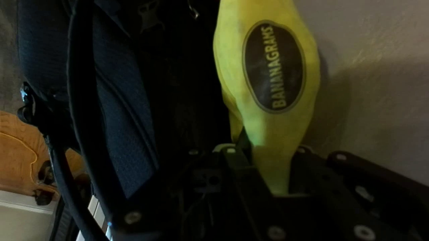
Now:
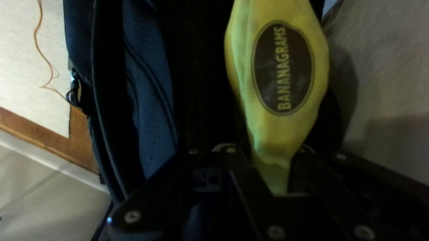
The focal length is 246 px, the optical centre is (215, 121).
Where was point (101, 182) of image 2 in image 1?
[38, 204]
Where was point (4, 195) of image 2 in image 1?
out of view
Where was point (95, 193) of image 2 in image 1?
[34, 217]
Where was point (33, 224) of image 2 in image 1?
out of view
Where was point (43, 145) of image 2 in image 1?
out of view
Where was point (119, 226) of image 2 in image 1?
on the gripper
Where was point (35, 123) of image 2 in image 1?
out of view
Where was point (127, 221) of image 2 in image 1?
on the gripper
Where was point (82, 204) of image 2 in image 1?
[18, 231]
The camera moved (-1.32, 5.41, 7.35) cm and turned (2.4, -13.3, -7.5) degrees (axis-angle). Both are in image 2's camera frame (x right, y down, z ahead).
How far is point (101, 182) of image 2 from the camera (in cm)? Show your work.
Match in image 1: (38, 204)
Lens distortion: small
Corrected for the turn = (38, 204) rotated by (-2.4, 13.3, 7.5) degrees = (103, 187)
Parallax in y = 187 - 182 = 5 px, too small to triangulate
Estimated depth: about 230.3 cm
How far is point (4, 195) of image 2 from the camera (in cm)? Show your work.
Match in image 1: out of view, so can't triangulate
Estimated depth: about 196.4 cm
